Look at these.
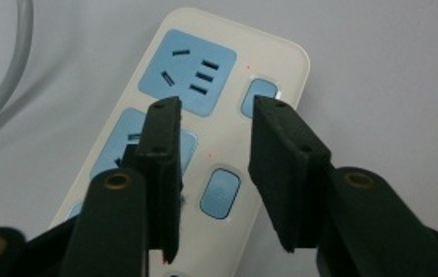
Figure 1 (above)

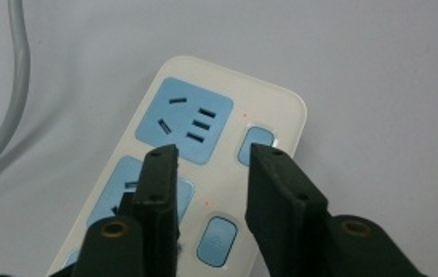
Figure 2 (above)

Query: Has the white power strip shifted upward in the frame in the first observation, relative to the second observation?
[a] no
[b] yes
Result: b
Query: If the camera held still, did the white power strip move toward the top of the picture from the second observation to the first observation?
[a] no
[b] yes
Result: b
